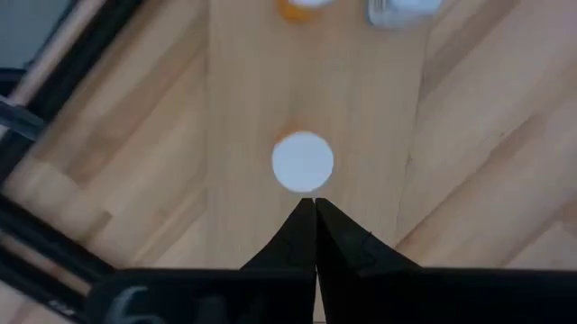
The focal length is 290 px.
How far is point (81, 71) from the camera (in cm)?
28.2
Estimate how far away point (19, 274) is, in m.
0.32
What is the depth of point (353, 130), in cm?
27.9
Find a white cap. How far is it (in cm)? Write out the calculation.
Location: (303, 158)
Edge pixels: (272, 162), (333, 162)
Size in pixels = 333 - 272 = 61 px
Real size: about 4.4 cm
Depth = focal length * real size / size in pixels = 290 * 4.4 / 61 = 20.9 cm
